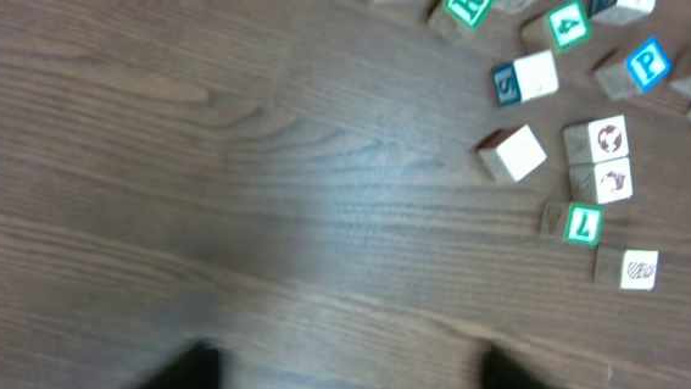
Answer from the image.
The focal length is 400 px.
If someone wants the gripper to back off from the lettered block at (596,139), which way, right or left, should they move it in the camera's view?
left

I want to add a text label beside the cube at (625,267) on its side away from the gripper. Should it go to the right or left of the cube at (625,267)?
right

